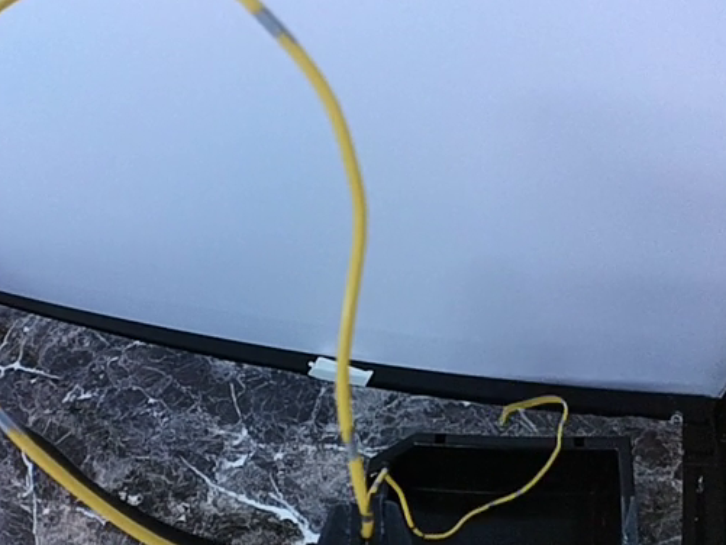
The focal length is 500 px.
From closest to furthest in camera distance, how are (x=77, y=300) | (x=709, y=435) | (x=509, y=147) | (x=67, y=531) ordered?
(x=509, y=147), (x=709, y=435), (x=67, y=531), (x=77, y=300)

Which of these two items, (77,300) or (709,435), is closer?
(709,435)

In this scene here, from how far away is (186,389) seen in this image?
1.541 feet

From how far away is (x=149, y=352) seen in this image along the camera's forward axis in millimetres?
515

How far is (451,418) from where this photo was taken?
0.40m

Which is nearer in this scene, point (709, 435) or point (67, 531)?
point (709, 435)

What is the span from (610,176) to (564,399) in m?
0.22

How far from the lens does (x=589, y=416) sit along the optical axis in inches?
14.51

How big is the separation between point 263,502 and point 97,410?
22.8 centimetres

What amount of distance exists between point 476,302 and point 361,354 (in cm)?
14.0

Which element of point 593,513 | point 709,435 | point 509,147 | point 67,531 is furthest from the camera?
point 67,531

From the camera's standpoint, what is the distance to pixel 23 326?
1.959ft

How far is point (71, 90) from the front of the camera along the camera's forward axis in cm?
34.6

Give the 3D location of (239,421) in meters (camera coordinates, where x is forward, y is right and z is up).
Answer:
(0.432, -0.113, -0.136)

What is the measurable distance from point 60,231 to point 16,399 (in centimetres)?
21.9

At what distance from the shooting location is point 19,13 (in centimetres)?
30.1

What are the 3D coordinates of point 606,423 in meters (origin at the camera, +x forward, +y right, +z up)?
(0.360, 0.199, -0.124)

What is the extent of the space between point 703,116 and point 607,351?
0.21 metres

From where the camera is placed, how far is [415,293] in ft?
1.28

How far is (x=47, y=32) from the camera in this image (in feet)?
1.02

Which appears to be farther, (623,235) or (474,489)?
(474,489)

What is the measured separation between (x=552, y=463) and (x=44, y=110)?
1.644 feet

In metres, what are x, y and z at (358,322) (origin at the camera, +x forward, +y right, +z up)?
(0.439, -0.004, -0.044)
